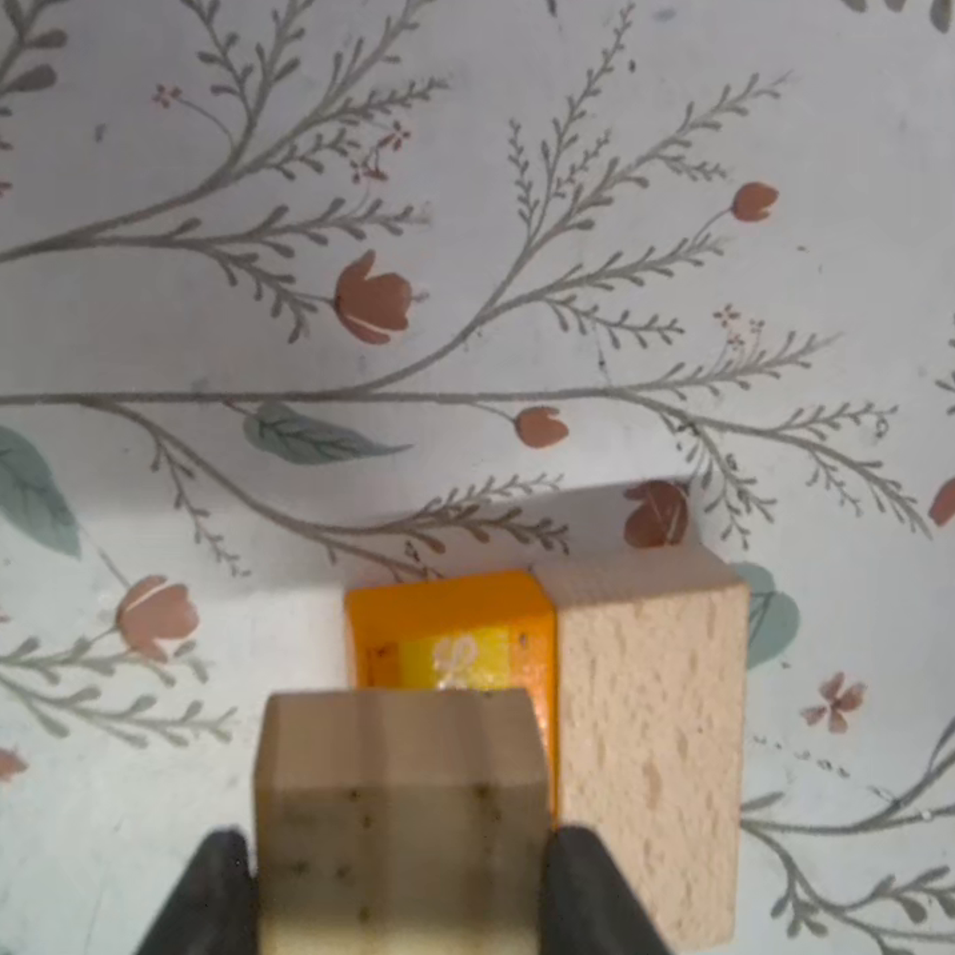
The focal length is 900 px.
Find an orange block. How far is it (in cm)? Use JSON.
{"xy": [434, 634], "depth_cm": 12.5}
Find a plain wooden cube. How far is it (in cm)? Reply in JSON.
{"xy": [398, 784], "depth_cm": 9.0}
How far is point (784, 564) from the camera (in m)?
0.150
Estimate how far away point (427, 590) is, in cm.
13.5
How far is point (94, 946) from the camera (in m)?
0.142
